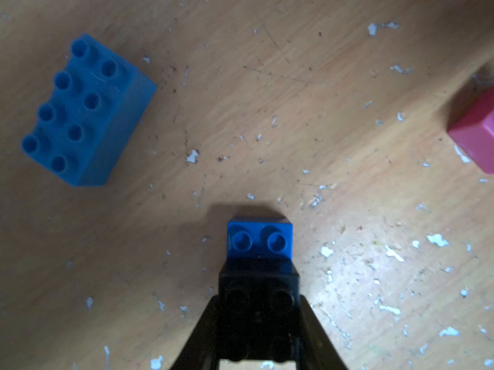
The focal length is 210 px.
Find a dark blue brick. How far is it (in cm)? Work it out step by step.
Location: (91, 113)
Edge pixels: (55, 173), (119, 56)
Size in the image = √((119 − 55)² + (173 − 56)²) = 133 px
Real size ≈ 5.8 cm
Distance from the camera = focal length × real size ÷ size in the image = 210 × 5.8 ÷ 133 = 9.2 cm
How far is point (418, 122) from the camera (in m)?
0.110
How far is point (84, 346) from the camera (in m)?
0.122
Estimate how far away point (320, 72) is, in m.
0.110
